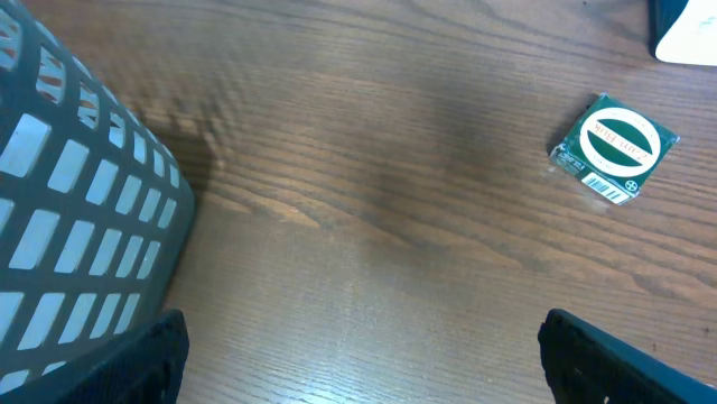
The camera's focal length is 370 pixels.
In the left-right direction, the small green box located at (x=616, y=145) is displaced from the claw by 19.4 cm to the right.
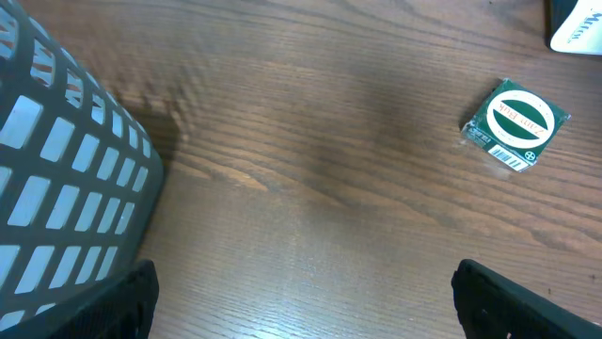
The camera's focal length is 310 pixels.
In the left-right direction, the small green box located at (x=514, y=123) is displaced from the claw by 19.2 cm to the right.
